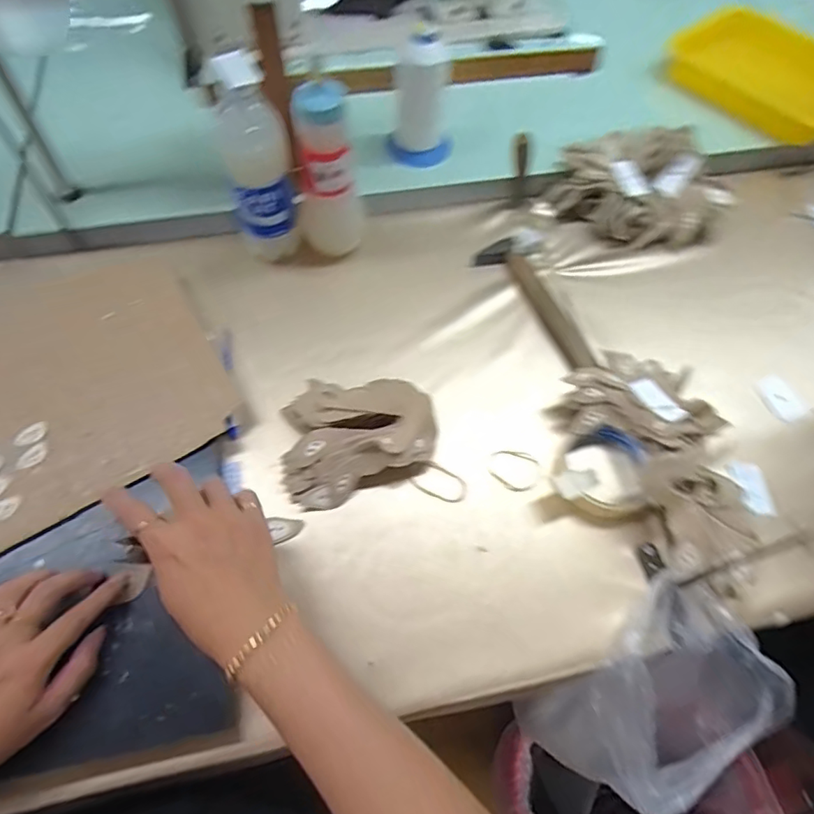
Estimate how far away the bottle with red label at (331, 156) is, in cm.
55.9
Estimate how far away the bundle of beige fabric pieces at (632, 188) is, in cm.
64.5
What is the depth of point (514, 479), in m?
0.503
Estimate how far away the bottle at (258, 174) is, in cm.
53.8
